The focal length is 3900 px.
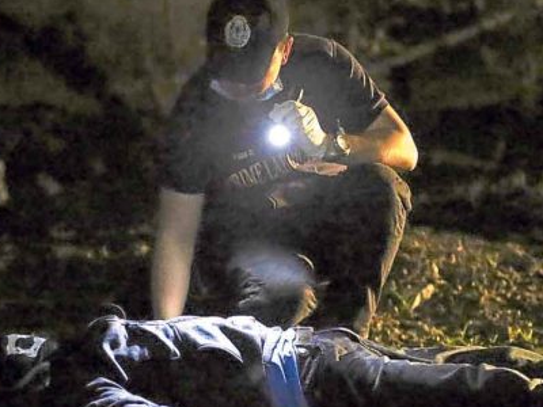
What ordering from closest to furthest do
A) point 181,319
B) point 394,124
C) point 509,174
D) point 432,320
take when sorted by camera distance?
point 181,319, point 394,124, point 432,320, point 509,174

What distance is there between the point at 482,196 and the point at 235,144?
23.3 feet

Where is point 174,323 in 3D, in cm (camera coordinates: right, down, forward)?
(-24, 30, 965)

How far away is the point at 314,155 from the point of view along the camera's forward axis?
439 inches

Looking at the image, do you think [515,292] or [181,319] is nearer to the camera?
[181,319]

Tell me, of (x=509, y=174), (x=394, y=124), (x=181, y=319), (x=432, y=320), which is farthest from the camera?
(x=509, y=174)

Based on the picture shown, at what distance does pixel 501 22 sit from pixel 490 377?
11.2m

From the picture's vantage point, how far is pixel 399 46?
1994cm

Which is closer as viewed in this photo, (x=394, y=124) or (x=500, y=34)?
(x=394, y=124)

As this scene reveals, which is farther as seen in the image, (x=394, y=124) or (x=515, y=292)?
(x=515, y=292)

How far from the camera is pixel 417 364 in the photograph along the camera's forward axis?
378 inches

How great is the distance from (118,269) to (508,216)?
2.88 metres

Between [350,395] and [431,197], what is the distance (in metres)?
8.64

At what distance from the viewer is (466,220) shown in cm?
1757

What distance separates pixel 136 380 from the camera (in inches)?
375

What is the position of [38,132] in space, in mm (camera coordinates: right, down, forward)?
(-1113, -341, 18680)

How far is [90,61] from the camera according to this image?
19488 millimetres

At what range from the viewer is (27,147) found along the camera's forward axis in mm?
18269

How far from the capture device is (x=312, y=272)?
445 inches

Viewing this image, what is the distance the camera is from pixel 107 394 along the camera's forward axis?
9.24 m

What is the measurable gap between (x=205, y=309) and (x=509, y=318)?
326 centimetres

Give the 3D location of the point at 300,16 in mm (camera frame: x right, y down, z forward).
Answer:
(144, -921, 19264)

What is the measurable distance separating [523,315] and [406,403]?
5268mm
